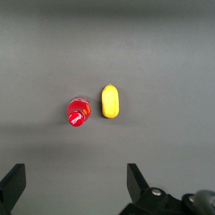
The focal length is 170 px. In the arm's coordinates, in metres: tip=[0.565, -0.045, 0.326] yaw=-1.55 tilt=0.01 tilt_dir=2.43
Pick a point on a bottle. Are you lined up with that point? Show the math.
Bottle: pixel (79, 111)
Spot straight below the gripper: (80, 126)
Offset right in the picture ≈ -0.002 m
Offset up in the picture ≈ 0.024 m
Picture right, in the arm's axes = (cos(yaw), sin(yaw)) = (cos(-1.55), sin(-1.55)) = (0.021, -1.000)
Picture up, in the arm's axes = (-sin(yaw), cos(yaw)) = (1.000, 0.021)
Move = offset right · picture right + offset up · picture up = -0.002 · (0.021, -1.000) + 0.024 · (1.000, 0.021) = (0.024, 0.003) m
Target = tip + move = (0.565, -0.045) + (0.024, 0.003) = (0.589, -0.042) m
Length of the move = √(0.024² + 0.003²) = 0.024 m
Lined up (within 0.02 m)? 0.024 ≥ 0.02, so no
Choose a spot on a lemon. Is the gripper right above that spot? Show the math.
Lemon: pixel (109, 102)
Spot straight below the gripper: (80, 126)
Offset right in the picture ≈ 0.070 m
Offset up in the picture ≈ 0.027 m
Picture right, in the arm's axes = (cos(yaw), sin(yaw)) = (cos(-1.55), sin(-1.55)) = (0.021, -1.000)
Picture up, in the arm's axes = (-sin(yaw), cos(yaw)) = (1.000, 0.021)
Move = offset right · picture right + offset up · picture up = 0.070 · (0.021, -1.000) + 0.027 · (1.000, 0.021) = (0.028, -0.069) m
Target = tip + move = (0.565, -0.045) + (0.028, -0.069) = (0.593, -0.114) m
Length of the move = √(0.028² + (-0.069)²) = 0.074 m
Lined up (within 0.02 m)? 0.074 ≥ 0.02, so no
